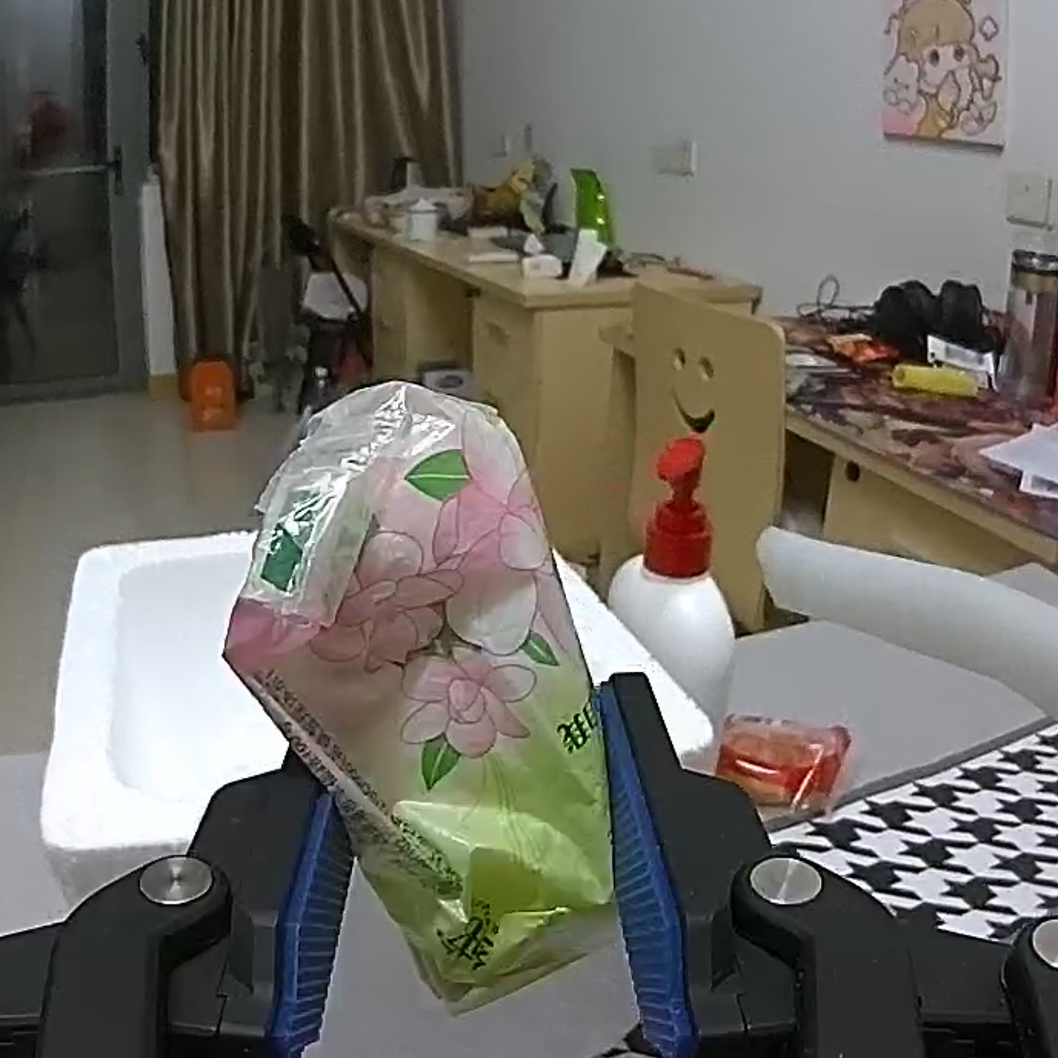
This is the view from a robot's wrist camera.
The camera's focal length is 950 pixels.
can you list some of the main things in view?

floral packet, white foam box, pump bottle, desks, chair, curtain

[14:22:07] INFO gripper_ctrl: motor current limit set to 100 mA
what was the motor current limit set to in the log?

100 mA

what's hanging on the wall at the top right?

a cartoon picture of a girl

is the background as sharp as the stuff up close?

no, it's a bit softer and grainy

How wide is the floral tissue pack @ (432, 694), so I know how far to open the claw? Use mm. Tell me briefly.

The floral tissue pack @ (432, 694) is roughly 34 millimetres across.

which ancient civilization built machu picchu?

the inca

